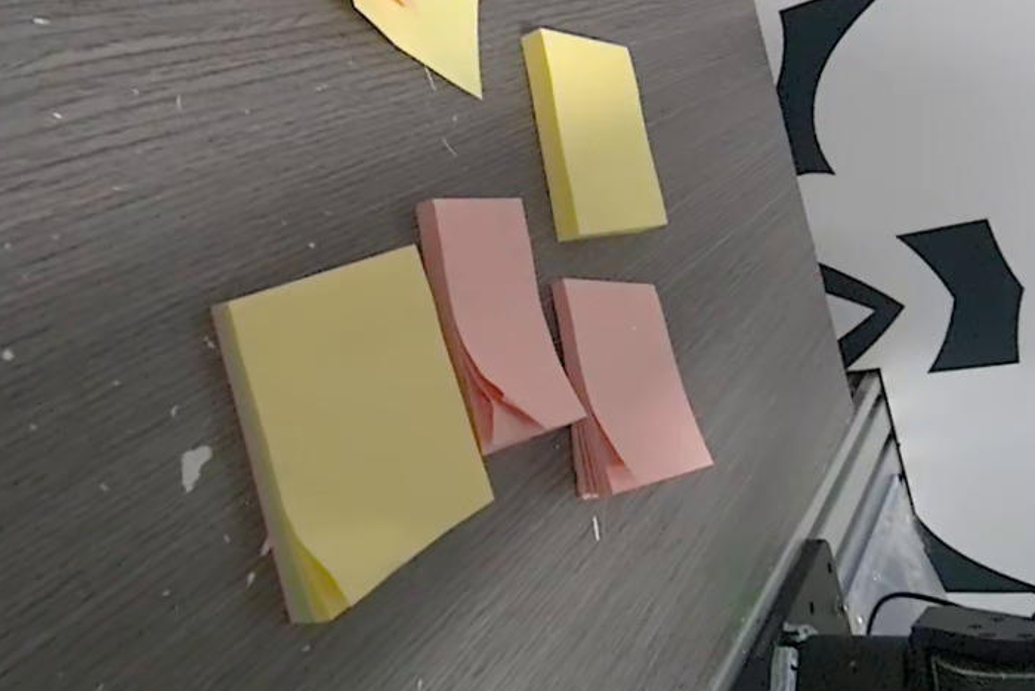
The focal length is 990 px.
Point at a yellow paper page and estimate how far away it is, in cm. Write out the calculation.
Position in the image: (345, 383)
Endpoints: (307, 278), (395, 570)
Size in pixels = sqrt((395 - 307)^2 + (570 - 278)^2) = 305 px
Real size: about 7.5 cm
Depth = focal length * real size / size in pixels = 990 * 7.5 / 305 = 24.3 cm
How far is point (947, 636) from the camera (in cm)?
42.1
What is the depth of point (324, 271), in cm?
27.4
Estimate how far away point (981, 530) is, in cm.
72.8
